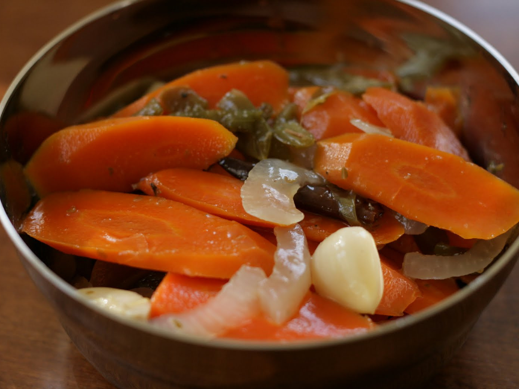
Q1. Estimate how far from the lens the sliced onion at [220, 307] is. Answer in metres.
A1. 0.173 m

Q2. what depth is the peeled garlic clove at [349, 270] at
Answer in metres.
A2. 0.178 m

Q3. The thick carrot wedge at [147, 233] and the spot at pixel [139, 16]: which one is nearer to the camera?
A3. The thick carrot wedge at [147, 233]

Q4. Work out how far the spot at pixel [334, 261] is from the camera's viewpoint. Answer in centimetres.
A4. 18.0 cm

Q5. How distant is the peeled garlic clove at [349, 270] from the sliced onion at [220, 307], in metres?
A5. 0.028 m

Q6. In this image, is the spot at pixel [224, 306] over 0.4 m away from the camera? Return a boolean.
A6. False

